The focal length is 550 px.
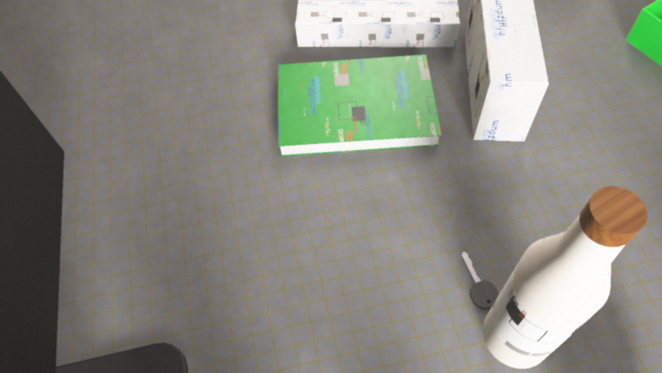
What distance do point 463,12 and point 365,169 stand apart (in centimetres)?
27.7

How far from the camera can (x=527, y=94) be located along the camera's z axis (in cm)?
54.4

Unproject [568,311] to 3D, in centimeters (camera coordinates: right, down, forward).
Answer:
(15.6, 8.2, 36.1)

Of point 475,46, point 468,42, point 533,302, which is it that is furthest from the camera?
point 468,42

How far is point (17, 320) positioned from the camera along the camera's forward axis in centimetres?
38.2

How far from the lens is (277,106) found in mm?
651

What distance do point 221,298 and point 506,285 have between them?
264 mm

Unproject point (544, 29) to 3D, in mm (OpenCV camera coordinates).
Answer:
(271, -198, 698)

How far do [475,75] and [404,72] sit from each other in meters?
0.082

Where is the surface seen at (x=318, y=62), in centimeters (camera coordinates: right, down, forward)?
(-1.6, -14.9, 65.9)

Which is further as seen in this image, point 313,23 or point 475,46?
point 313,23

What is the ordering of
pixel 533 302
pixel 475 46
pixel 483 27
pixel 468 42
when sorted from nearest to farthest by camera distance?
pixel 533 302 → pixel 483 27 → pixel 475 46 → pixel 468 42

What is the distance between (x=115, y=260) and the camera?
55.5cm

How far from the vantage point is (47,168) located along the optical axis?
484 mm

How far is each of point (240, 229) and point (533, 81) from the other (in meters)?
0.326

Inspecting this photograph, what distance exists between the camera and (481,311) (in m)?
0.510

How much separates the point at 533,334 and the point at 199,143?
404 mm

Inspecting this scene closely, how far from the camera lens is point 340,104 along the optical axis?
2.045 ft

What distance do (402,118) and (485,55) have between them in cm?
10.9

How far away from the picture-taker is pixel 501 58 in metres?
0.548

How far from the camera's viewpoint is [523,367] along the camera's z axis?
479 millimetres

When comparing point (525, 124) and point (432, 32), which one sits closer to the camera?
point (525, 124)

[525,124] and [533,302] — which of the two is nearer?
[533,302]
